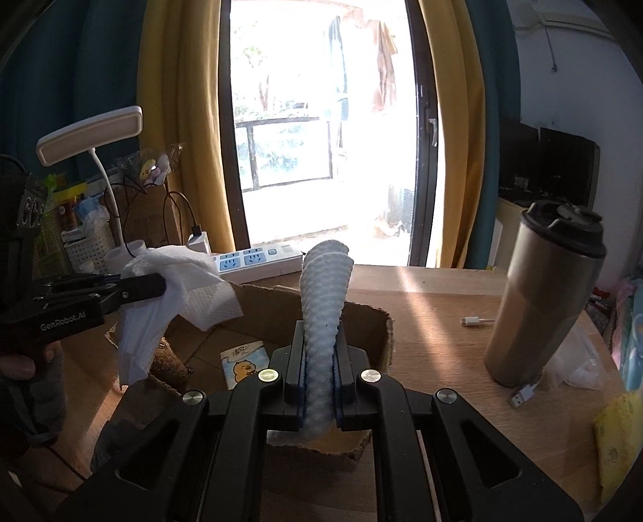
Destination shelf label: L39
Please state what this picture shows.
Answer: The picture shows a black gripper holding a white textured item above an open cardboard box on a wooden desk, with a bright glass door behind it.
does the cardboard box at (x=368, y=321) exceed 4 in in distance from the camera
Answer: Yes
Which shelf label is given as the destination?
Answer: L39
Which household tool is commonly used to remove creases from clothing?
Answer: An iron
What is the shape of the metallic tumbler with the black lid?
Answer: Roughly cylindrical
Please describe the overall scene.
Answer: A wooden desk stands before a bright glass door framed by yellow and teal curtains, with laundry hanging outside. On the desk are an open box, a white lamp, a power strip and a metallic tumbler with a black lid. A black gripper in the foreground holds a white textured item, and another black device is visible at the left.
What's the z-distance of the spot at (x=150, y=254) from the camera in inches?
Answer: 6.2 in
